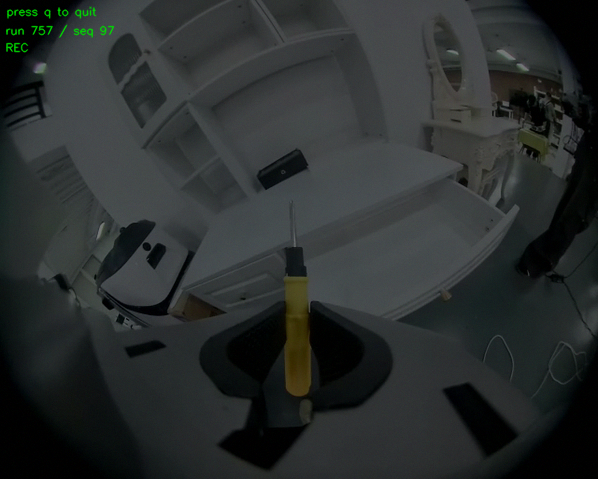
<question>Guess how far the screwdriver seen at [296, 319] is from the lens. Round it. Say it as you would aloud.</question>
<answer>Ten centimetres.</answer>
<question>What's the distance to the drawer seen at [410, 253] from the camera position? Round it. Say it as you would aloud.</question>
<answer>Thirty centimetres.</answer>
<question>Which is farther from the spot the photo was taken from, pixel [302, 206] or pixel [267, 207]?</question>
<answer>Pixel [267, 207].</answer>
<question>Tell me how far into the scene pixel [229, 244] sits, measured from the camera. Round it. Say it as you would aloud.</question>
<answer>Forty-four centimetres.</answer>
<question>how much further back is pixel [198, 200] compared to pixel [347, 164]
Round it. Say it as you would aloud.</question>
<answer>Eleven centimetres.</answer>
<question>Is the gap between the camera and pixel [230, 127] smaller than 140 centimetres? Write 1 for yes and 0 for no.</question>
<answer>1</answer>
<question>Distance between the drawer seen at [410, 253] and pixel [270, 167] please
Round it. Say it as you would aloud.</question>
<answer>Sixty-eight centimetres.</answer>
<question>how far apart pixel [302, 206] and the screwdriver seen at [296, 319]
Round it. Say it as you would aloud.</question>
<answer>Thirty-four centimetres.</answer>
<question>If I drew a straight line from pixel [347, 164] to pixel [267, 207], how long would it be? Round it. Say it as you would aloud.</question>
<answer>Thirty-five centimetres.</answer>
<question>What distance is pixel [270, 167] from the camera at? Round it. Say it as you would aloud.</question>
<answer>Sixty-six centimetres.</answer>
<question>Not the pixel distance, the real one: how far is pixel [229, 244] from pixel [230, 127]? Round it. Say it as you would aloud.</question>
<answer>Sixty-two centimetres.</answer>
